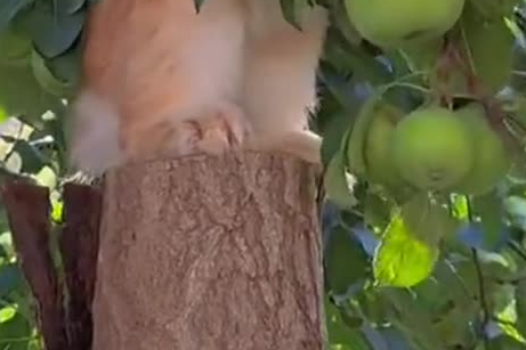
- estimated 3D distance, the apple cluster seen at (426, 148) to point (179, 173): 0.21 metres.
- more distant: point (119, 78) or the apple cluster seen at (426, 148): Point (119, 78).
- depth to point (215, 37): 1.60 metres.
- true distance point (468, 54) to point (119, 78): 0.37 metres.
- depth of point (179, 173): 1.40 metres.
